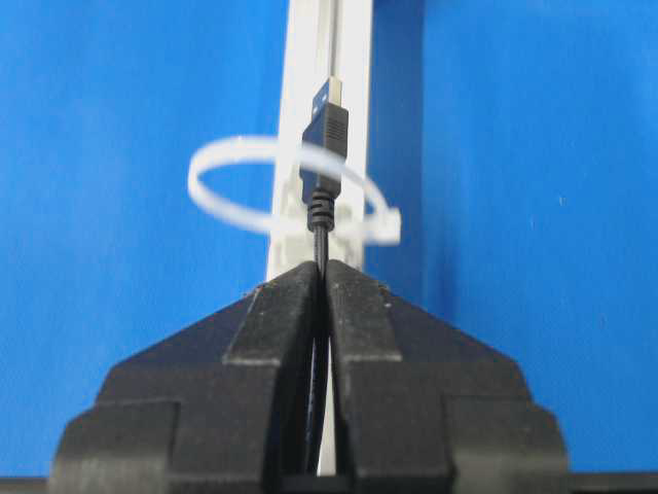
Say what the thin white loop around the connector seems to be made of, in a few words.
Plastic
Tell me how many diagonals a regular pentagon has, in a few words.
Five diagonals
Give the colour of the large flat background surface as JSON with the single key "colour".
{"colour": "blue"}
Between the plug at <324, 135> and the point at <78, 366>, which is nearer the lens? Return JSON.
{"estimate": "plug at <324, 135>"}
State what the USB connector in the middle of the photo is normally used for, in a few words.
Data transfer or charging
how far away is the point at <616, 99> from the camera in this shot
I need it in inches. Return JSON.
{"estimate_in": 10.0}
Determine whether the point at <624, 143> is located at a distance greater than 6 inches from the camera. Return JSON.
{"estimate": true}
